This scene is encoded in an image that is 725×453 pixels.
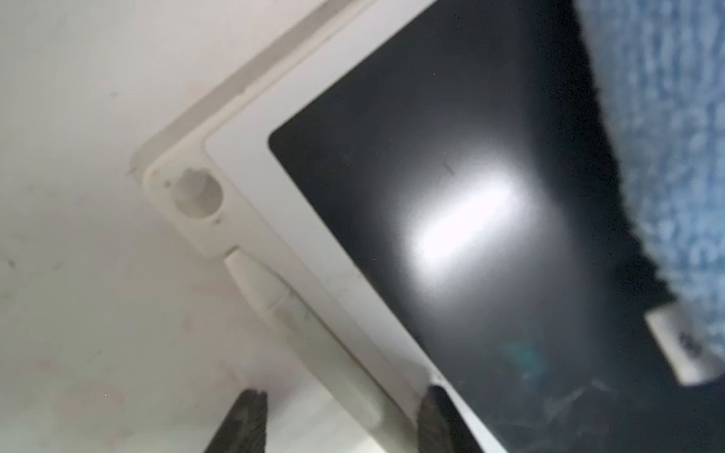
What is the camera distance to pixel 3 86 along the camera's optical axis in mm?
72

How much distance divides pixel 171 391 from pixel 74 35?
6.8 cm

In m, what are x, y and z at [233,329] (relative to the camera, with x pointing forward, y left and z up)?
(0.094, 0.026, -0.019)

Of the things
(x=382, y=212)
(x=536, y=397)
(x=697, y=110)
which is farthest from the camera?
(x=536, y=397)

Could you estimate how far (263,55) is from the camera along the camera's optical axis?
0.247ft

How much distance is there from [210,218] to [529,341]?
0.237 feet

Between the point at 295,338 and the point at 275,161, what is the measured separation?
0.035 metres

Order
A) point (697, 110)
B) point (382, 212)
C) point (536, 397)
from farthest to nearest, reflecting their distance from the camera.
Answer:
point (536, 397)
point (382, 212)
point (697, 110)

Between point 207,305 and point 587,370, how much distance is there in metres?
0.085

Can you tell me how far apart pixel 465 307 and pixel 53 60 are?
9.0 centimetres

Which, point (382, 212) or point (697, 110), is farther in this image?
point (382, 212)

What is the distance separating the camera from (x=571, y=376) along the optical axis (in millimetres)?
110

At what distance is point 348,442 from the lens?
109mm

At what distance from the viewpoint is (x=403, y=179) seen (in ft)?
0.286

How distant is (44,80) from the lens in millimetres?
72

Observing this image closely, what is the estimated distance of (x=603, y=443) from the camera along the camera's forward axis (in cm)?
11.8

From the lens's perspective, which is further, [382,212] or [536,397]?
[536,397]

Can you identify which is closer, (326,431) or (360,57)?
(360,57)

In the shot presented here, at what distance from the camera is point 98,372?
3.69 inches

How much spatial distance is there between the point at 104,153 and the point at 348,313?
0.055 m

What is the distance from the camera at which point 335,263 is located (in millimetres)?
92

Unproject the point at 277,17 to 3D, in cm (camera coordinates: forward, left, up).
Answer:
(7.3, 1.5, 3.4)

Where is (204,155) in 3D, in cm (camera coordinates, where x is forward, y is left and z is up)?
(8.0, 2.9, 1.2)
